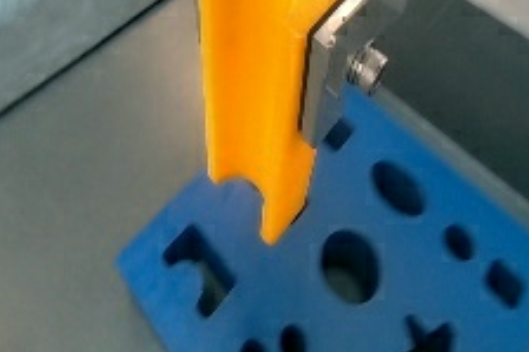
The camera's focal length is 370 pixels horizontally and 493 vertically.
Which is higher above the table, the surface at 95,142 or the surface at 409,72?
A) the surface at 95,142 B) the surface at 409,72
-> B)
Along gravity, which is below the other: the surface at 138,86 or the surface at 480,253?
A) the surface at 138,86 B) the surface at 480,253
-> A)
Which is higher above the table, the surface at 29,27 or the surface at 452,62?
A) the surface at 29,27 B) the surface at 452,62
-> B)
